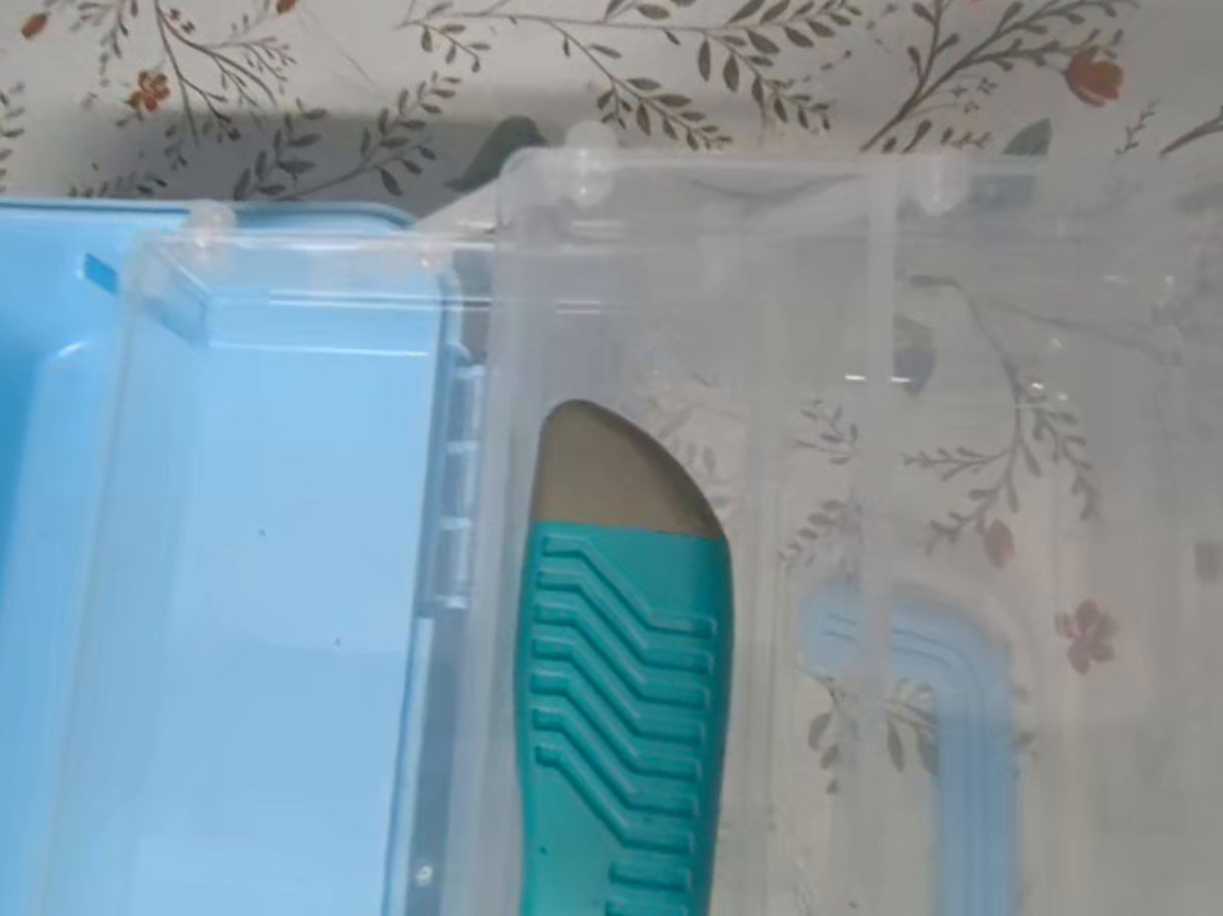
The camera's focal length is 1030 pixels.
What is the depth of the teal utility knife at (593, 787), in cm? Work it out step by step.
Physical span ≈ 2.9 cm
Edges: (520, 784), (716, 794)
Apparent span = sqrt((716 - 520)^2 + (794 - 784)^2) = 196 px
Depth = focal length * physical span / apparent span = 1030 * 2.9 / 196 = 15.2 cm
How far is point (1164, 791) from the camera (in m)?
0.26
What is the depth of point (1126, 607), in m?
0.27
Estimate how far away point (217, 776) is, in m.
0.28
